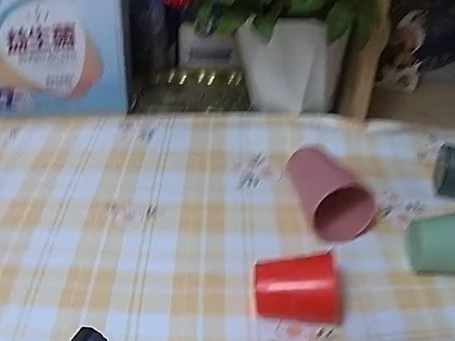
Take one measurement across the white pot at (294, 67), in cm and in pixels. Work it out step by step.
True size ≈ 14.0 cm
Edges: (243, 66), (340, 66)
Size in the image = 340 - 243 = 97 px
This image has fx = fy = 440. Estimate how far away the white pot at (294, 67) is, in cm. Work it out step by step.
Distance from the camera = focal length × true size / size in the image = 440 × 14.0 / 97 = 63.5 cm
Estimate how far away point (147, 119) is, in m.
0.619
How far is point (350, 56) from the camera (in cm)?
61.6
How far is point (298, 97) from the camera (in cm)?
63.0
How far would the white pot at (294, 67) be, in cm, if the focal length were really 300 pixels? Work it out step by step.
Distance from the camera = focal length × true size / size in the image = 300 × 14.0 / 97 = 43.3 cm
